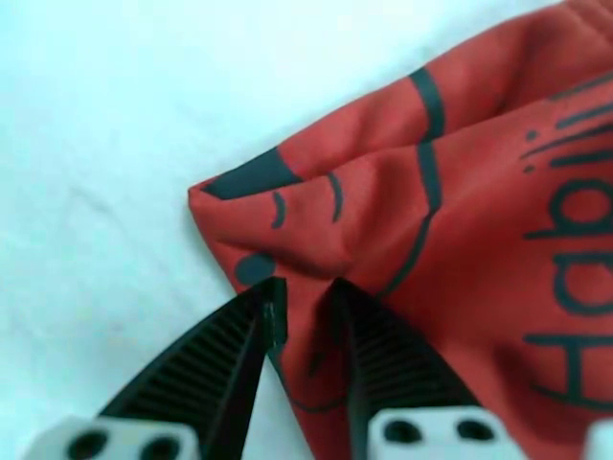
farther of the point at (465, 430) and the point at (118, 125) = the point at (118, 125)
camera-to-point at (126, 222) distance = 5 inches
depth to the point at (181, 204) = 5 inches
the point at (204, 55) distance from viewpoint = 4 inches
